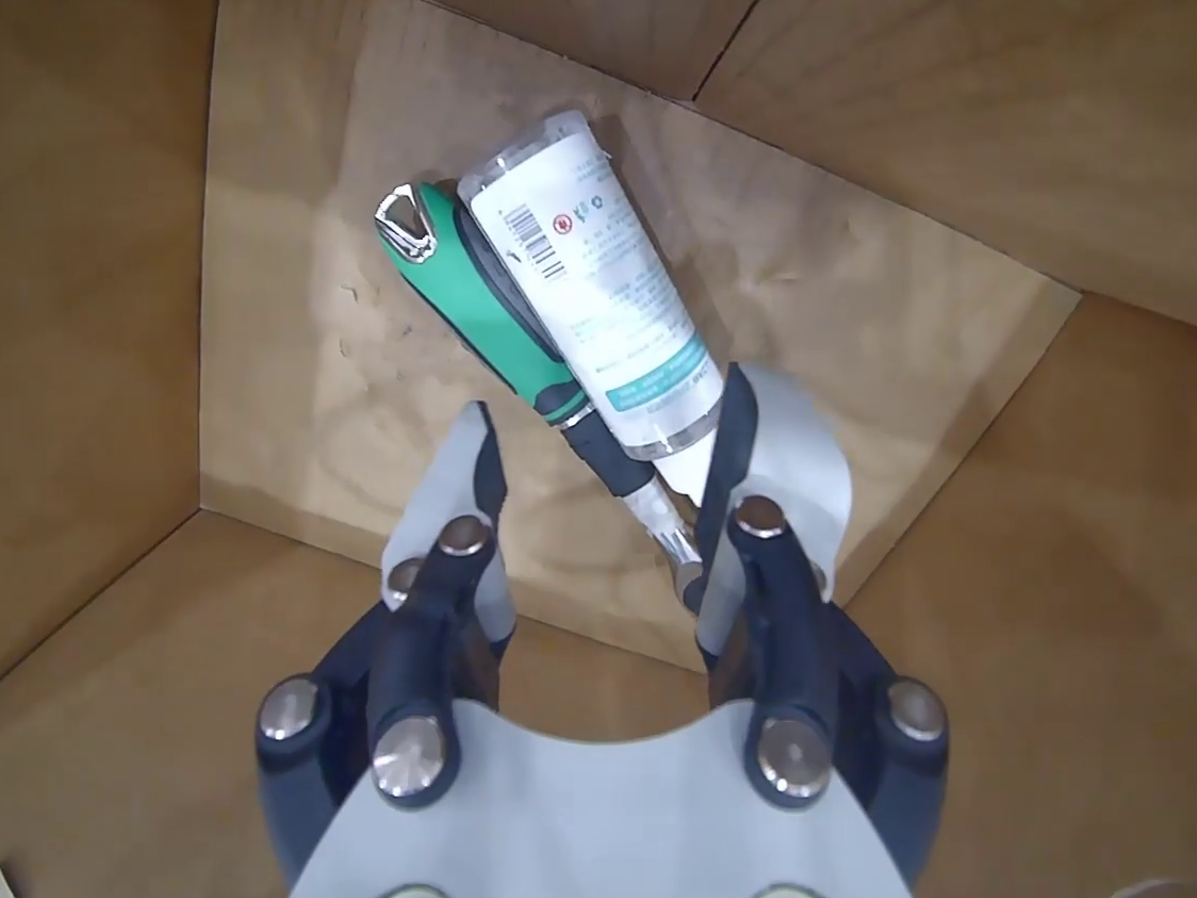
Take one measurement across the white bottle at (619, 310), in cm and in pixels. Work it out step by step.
Real span ≈ 3.7 cm
Edge pixels: (560, 349), (668, 280)
Span in pixels = √((668 - 560)² + (349 - 280)²) = 128 px
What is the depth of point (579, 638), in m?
0.245
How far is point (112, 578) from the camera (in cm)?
18.9
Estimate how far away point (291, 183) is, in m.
0.171
